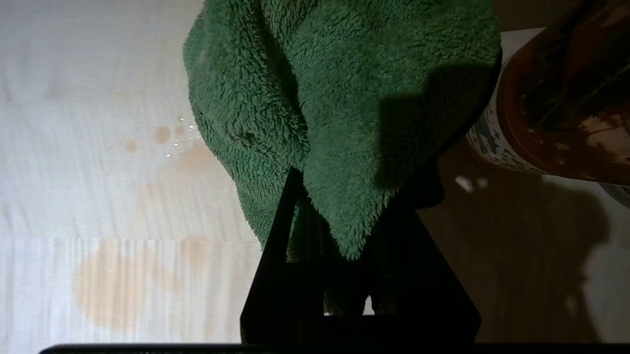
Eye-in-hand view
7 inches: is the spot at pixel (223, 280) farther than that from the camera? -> Yes
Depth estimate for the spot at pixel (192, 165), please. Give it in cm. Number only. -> 27.6
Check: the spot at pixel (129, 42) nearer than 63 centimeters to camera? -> Yes
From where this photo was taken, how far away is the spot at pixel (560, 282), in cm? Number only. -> 22.1
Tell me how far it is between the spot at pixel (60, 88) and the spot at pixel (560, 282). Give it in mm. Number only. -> 451
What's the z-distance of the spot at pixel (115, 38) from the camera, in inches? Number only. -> 11.2
